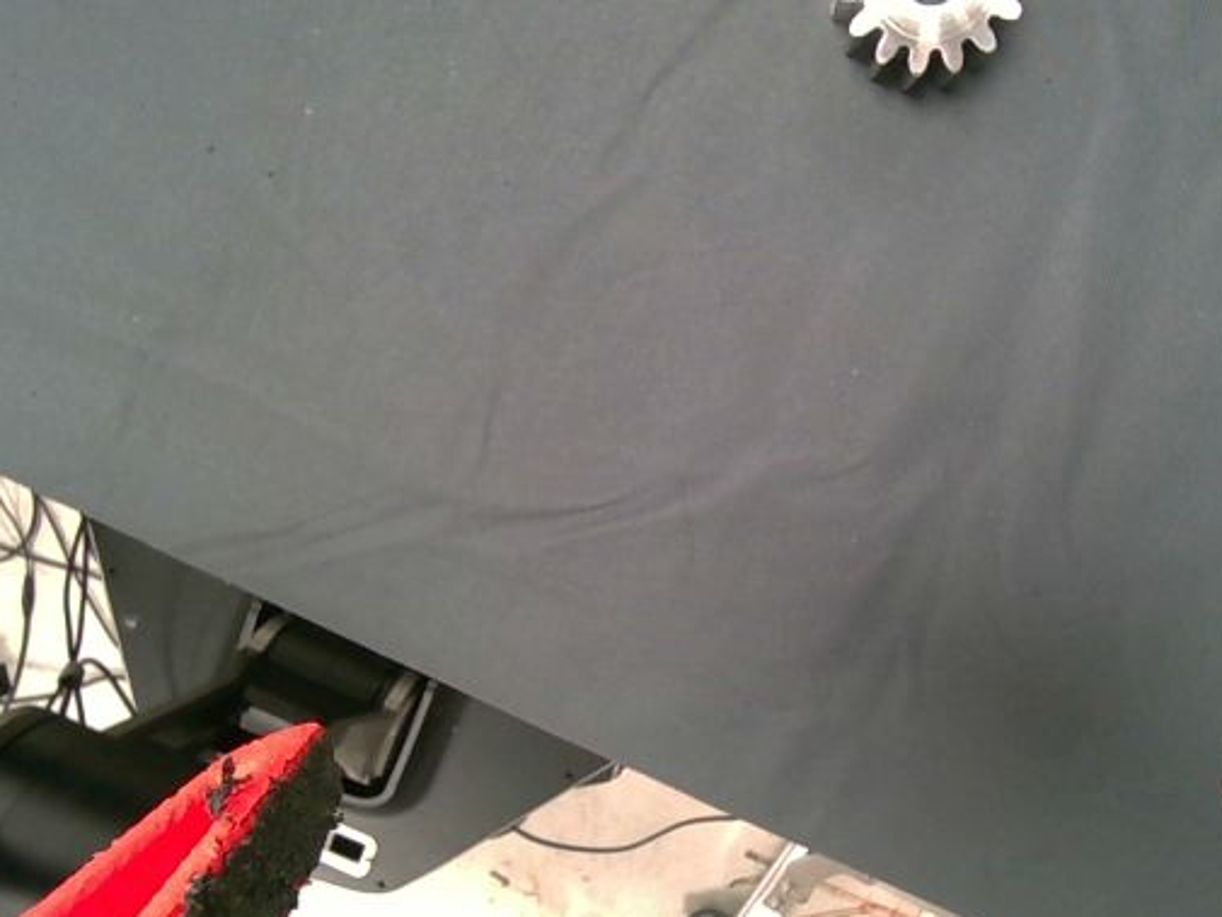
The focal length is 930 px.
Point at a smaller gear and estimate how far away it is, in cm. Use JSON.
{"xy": [891, 25], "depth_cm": 25.8}
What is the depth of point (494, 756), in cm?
94.4
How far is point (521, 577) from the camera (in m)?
0.32
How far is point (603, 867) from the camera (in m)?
1.26
